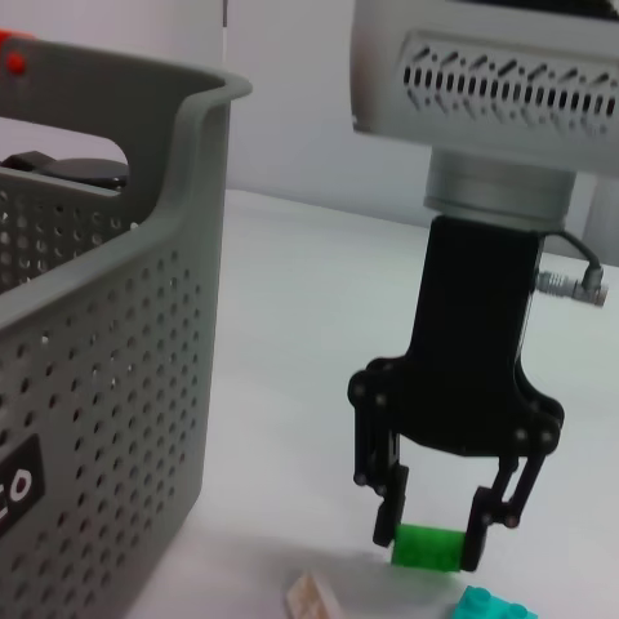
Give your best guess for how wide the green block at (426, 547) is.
0.7 inches
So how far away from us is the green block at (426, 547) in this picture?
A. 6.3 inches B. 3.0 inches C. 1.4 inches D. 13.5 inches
D. 13.5 inches
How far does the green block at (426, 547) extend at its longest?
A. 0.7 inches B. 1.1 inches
B. 1.1 inches
